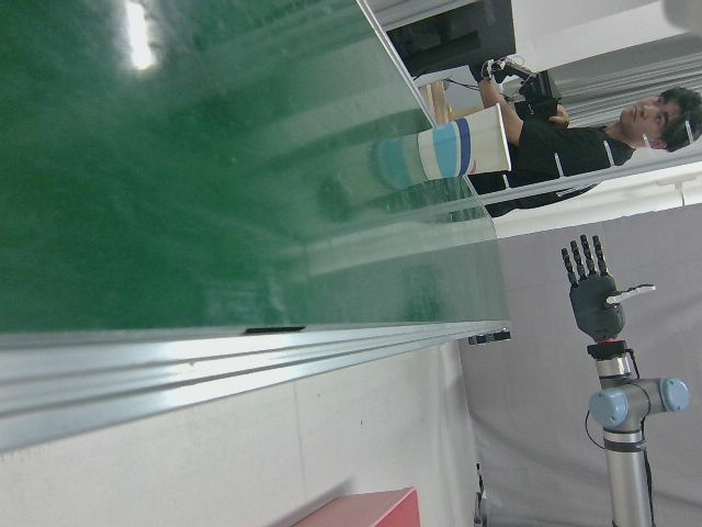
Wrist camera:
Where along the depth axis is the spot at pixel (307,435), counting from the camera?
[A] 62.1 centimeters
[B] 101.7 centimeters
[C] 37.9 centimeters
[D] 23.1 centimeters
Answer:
A
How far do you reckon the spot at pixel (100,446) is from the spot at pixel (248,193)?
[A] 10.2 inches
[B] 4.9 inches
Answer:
A
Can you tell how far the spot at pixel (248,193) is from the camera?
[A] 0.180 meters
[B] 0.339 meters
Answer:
A
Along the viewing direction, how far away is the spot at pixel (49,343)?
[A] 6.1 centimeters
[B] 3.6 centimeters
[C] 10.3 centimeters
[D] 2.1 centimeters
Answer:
C
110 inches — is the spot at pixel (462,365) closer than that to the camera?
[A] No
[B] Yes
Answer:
B
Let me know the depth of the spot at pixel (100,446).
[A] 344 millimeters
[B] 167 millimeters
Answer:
A
